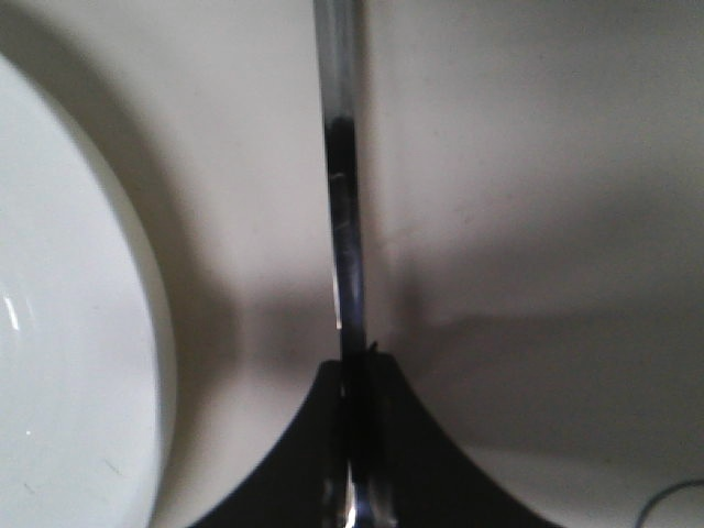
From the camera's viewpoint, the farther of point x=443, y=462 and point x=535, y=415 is point x=535, y=415.
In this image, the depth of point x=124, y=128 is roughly 0.13 meters.
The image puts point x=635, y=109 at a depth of 0.11 meters.
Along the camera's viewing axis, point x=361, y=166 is 0.12 meters out.
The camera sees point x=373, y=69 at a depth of 0.12 meters.
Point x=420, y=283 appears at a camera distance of 0.12 meters.
